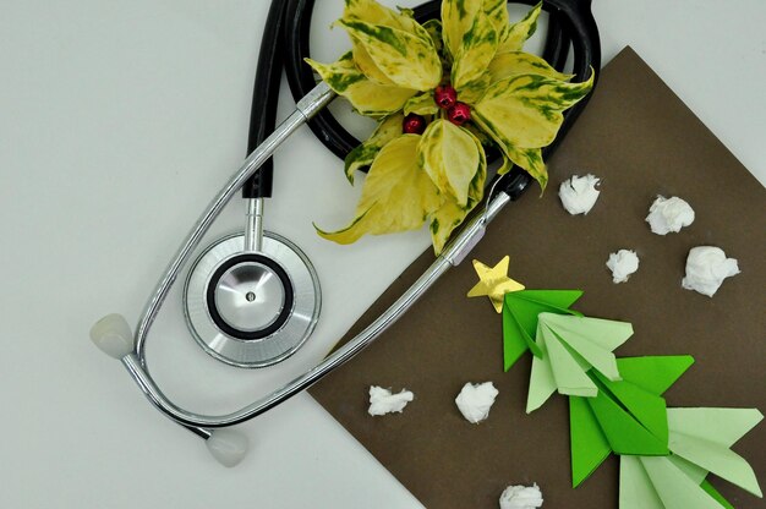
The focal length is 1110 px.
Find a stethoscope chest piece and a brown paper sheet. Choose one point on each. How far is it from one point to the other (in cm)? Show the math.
Stethoscope chest piece: pixel (252, 300), depth ≈ 36.9 cm
Brown paper sheet: pixel (575, 258), depth ≈ 37.6 cm
Offset in the image plane ≈ 10.9 cm
Depth offset = 37.6 − 36.9 = 0.7 cm
Straight-line distance = √(offset in the image plane² + depth offset²) = √(10.9² + 0.7²) = 10.9 cm
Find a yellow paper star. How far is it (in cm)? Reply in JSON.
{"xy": [494, 283], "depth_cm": 37.5}
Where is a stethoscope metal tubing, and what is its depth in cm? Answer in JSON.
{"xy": [332, 360], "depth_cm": 35.2}
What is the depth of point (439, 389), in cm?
37.7
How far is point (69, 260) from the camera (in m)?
0.378
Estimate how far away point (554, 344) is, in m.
0.367
